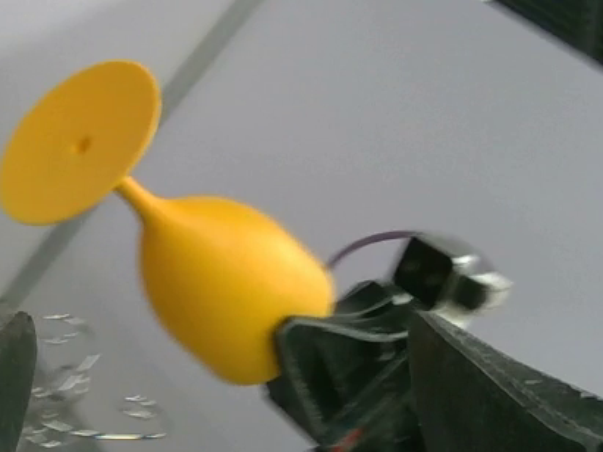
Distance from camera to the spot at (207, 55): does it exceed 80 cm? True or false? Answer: true
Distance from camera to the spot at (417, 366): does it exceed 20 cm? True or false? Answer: false
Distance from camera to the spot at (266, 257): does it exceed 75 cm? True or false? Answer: false
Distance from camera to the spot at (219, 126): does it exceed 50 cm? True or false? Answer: true
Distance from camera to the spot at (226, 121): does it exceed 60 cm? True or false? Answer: true
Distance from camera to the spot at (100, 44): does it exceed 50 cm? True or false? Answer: true
